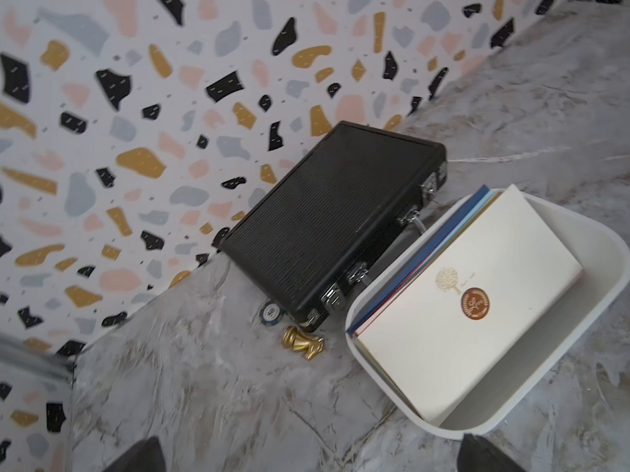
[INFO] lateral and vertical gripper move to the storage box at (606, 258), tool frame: Right by 10.4 inches, down by 0.8 inches.
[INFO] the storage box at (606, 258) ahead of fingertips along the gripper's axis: 7.5 inches.
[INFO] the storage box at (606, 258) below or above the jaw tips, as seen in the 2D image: Above.
